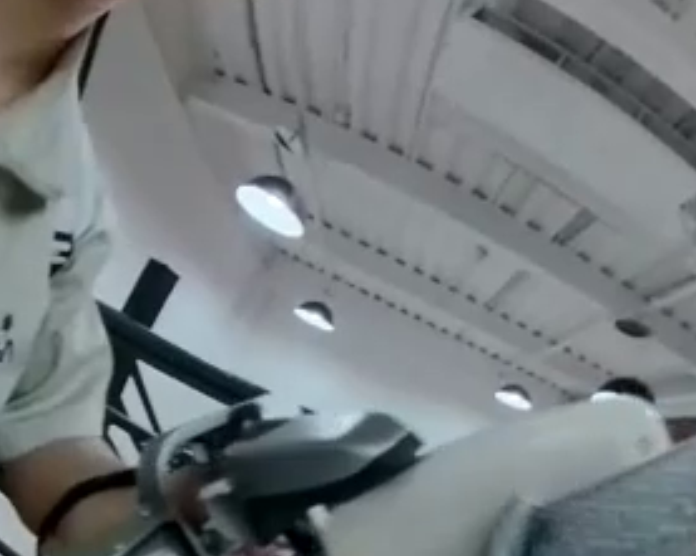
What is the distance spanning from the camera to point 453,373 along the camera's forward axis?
5.56 meters

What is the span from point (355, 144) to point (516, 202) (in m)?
1.43

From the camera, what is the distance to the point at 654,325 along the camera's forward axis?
2.59 metres

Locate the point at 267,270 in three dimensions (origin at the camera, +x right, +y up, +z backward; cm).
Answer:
(-124.9, 13.1, -635.2)

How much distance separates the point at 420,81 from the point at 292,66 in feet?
3.64

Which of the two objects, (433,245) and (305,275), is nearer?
(433,245)

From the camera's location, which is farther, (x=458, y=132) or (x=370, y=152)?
(x=370, y=152)

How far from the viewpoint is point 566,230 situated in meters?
2.76

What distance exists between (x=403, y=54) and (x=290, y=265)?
427.3 cm

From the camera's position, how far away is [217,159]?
4.98 meters

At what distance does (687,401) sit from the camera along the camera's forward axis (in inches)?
102.97

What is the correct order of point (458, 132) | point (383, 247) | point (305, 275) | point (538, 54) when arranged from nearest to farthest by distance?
point (538, 54) < point (458, 132) < point (383, 247) < point (305, 275)

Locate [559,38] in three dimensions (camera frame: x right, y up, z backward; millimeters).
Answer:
(932, 1292, -1685)

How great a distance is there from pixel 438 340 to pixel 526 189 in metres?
3.46

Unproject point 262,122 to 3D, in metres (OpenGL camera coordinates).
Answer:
(-0.778, 1.348, -3.530)

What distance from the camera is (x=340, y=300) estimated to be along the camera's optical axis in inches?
239.02

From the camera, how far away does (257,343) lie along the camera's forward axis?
5.98 metres

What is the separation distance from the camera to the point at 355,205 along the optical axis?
439.7 cm

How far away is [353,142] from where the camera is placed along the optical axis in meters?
3.41

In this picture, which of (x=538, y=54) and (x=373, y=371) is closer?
(x=538, y=54)

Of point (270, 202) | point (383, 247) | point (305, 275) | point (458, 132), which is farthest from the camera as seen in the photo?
point (305, 275)

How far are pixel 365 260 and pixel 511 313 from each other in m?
2.00

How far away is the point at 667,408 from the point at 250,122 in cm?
507.7
